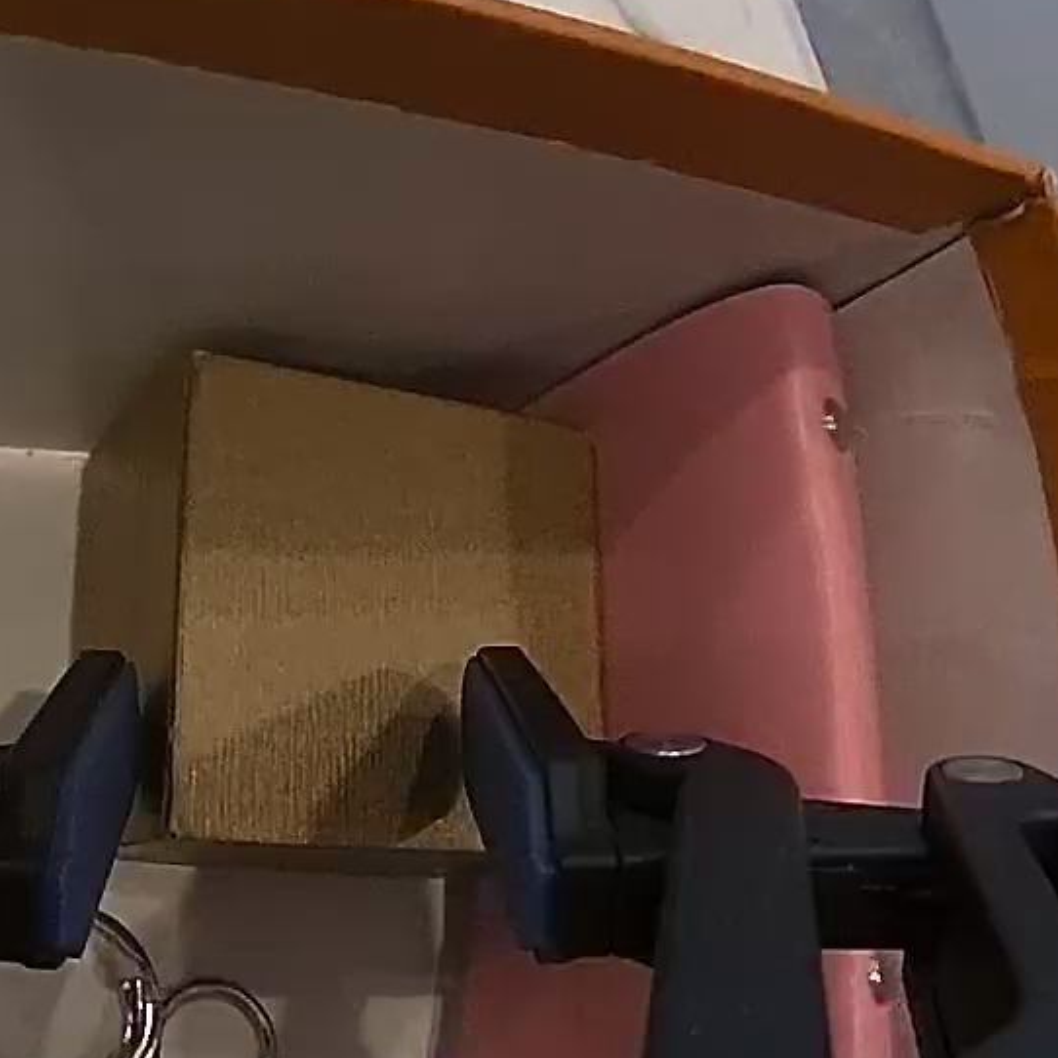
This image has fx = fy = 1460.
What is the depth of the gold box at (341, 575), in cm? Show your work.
Real size ≈ 5.9 cm
Opposite edges: (320, 863), (355, 384)
Size in the image = √((355 - 320)² + (863 - 384)²) = 480 px
Depth = focal length × real size / size in the image = 1460 × 5.9 / 480 = 17.9 cm
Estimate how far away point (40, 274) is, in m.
0.158
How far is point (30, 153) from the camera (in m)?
0.134
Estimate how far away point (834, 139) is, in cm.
14.7
